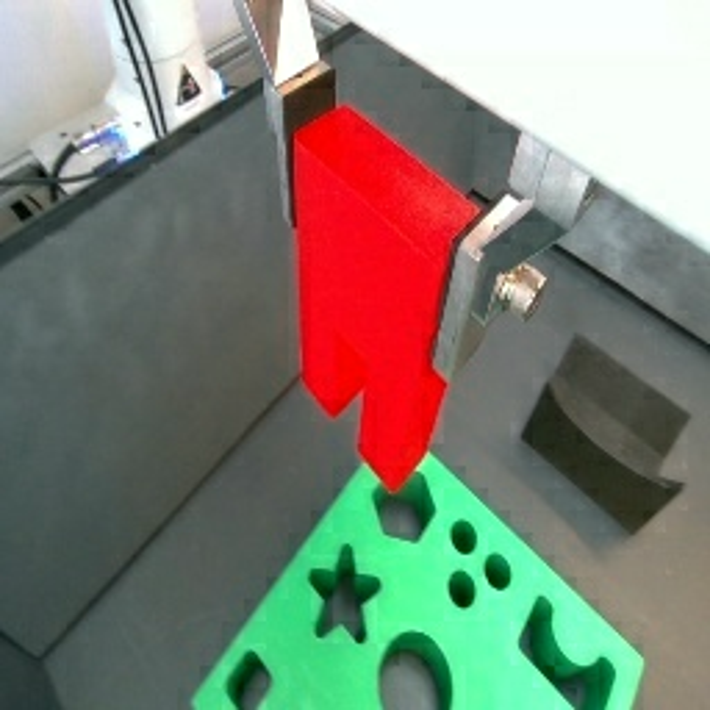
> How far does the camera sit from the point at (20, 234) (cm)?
34.4 cm
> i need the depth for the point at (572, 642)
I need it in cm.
31.6 cm
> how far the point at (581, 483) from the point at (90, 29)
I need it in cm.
88.7 cm
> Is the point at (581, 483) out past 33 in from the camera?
nope
